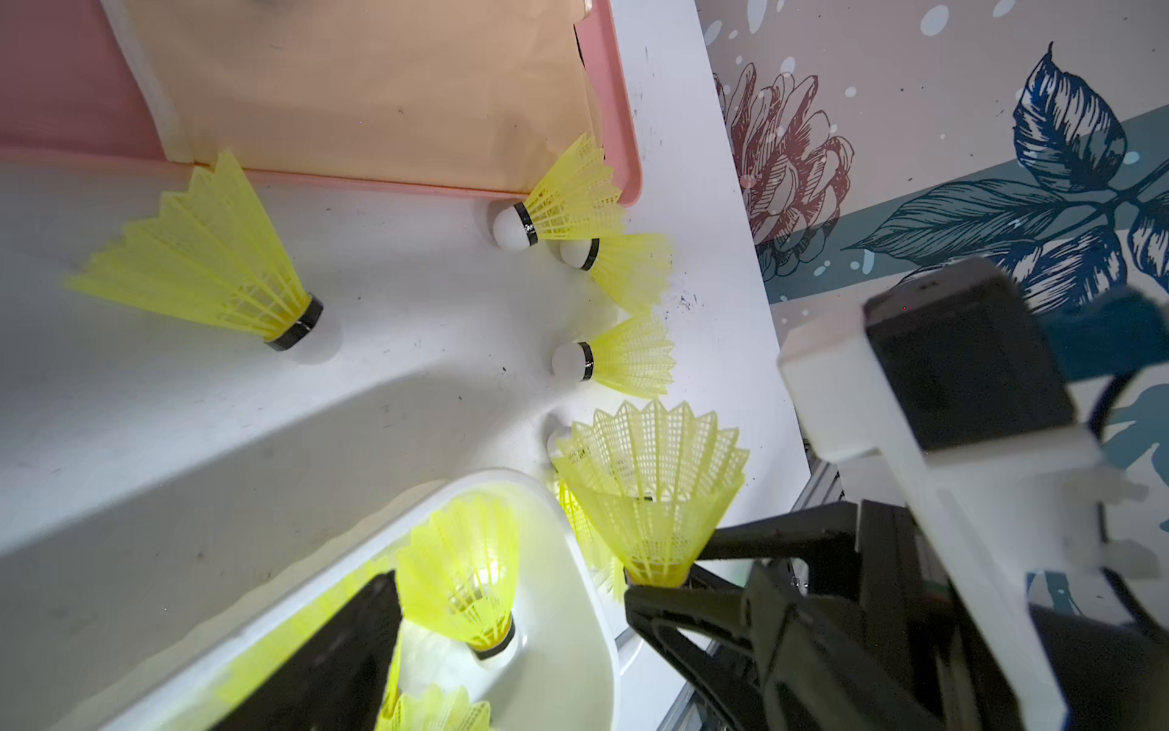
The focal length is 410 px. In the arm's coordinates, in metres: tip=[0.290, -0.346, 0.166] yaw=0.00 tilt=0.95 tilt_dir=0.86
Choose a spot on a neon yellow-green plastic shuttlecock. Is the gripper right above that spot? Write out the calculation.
Neon yellow-green plastic shuttlecock: pixel (460, 557)
Going straight down, the gripper lands at: (379, 512)
Error right in the picture ≈ 0.028 m
Error up in the picture ≈ -0.018 m
Picture right, in the arm's axes = (cos(yaw), sin(yaw)) = (cos(0.00), sin(0.00)) = (1.000, 0.000)
Picture up, in the arm's axes = (-sin(yaw), cos(yaw)) = (0.000, 1.000)
Move = error right × picture right + error up × picture up = 0.028 × (1.000, 0.000) + (-0.018) × (0.000, 1.000) = (0.028, -0.018) m
Goal = tip + move = (0.290, -0.346) + (0.028, -0.018) = (0.318, -0.364) m
Distance to move = √(0.028² + (-0.018)²) = 0.033 m
Lined up (within 0.02 m)? 0.033 ≥ 0.02, so no
